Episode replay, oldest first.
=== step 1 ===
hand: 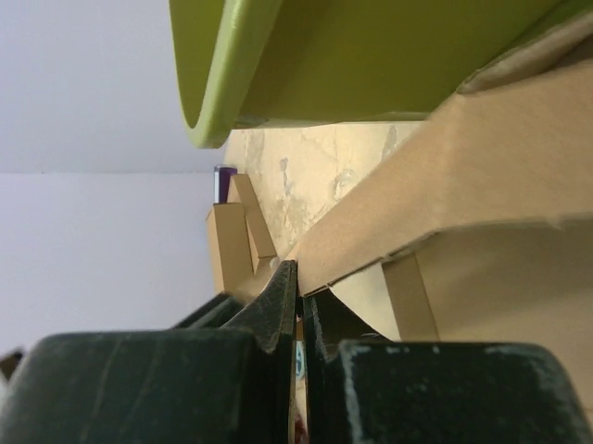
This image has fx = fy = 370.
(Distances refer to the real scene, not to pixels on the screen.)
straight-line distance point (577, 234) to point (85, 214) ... 85.9 centimeters.
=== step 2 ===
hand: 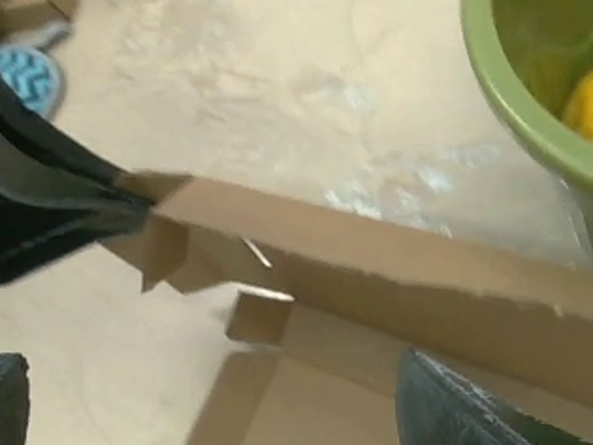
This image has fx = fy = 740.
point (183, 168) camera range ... 46.0 centimeters.
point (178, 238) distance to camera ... 30.7 centimeters.
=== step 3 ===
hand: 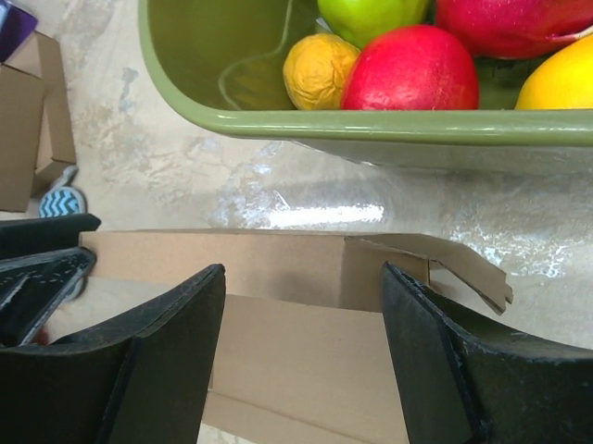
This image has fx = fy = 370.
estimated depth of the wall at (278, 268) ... 16.3 centimeters.
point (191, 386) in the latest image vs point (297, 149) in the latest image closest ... Point (191, 386) in the latest image.
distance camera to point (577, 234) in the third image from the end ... 17.4 centimeters.
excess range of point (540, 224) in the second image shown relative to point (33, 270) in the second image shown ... 7.4 centimeters.
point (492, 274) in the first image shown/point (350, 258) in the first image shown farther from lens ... Point (492, 274) in the first image shown.
